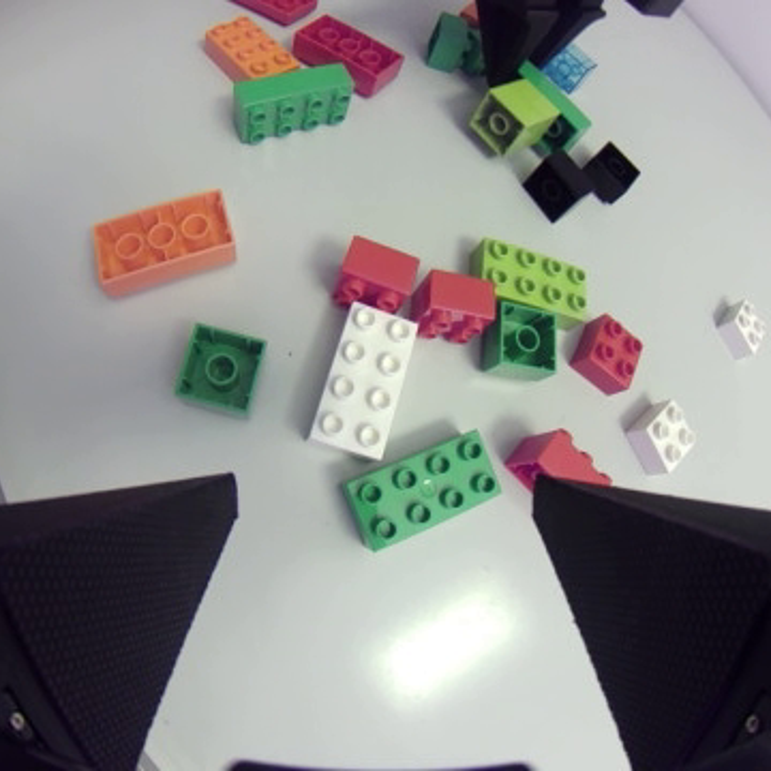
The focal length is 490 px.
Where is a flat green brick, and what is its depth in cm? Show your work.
Position in the image: (422, 491)
Edges: (408, 456), (436, 523)
Apparent size = sqrt((436 - 408)^2 + (523 - 456)^2) = 73 px
Actual size ≈ 3.1 cm
Distance from the camera = focal length * actual size / apparent size = 490 * 3.1 / 73 = 20.8 cm
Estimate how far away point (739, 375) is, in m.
0.298
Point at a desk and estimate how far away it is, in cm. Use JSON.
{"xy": [71, 365], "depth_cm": 19.0}
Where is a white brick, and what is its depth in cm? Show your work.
Position in the image: (363, 380)
Edges: (344, 450), (387, 313)
Apparent size = sqrt((387 - 344)^2 + (450 - 313)^2) = 144 px
Actual size ≈ 6.2 cm
Distance from the camera = focal length * actual size / apparent size = 490 * 6.2 / 144 = 21.1 cm
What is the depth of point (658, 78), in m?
0.383
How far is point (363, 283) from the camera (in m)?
0.206
